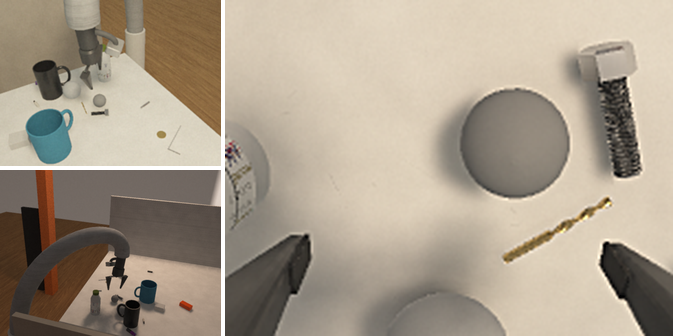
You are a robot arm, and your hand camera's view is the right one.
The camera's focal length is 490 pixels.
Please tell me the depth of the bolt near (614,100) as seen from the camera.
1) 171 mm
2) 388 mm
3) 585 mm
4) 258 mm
1) 171 mm
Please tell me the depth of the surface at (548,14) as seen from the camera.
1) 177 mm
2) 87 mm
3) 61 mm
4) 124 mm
1) 177 mm
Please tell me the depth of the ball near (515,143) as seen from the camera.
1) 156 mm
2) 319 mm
1) 156 mm
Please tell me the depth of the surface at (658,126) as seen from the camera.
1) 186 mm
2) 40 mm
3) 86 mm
1) 186 mm
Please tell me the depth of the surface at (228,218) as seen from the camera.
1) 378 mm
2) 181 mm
2) 181 mm
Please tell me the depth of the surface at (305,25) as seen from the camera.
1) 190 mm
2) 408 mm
1) 190 mm
